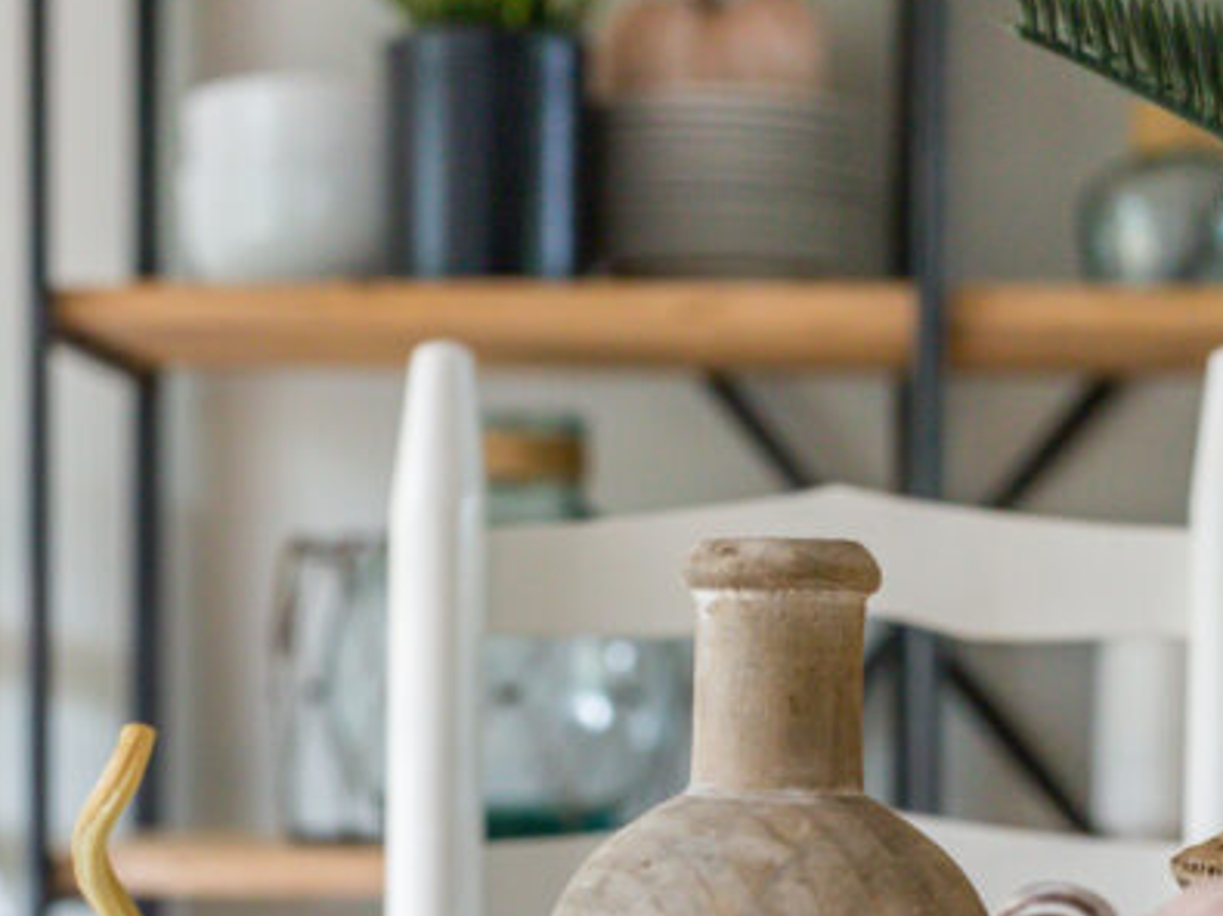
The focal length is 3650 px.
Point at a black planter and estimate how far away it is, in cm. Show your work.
Position in the image: (484, 153)
Endpoints: (478, 29), (493, 273)
Size in pixels = √((493 - 478)² + (273 - 29)²) = 244 px
Physical size ≈ 17.5 cm
Depth = focal length · physical size / size in pixels = 3650 · 17.5 / 244 = 261.8 cm
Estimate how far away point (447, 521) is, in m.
1.730
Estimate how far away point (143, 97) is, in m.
2.989
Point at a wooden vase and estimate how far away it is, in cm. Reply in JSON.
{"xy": [738, 886], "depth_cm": 108.0}
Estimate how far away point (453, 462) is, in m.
1.722
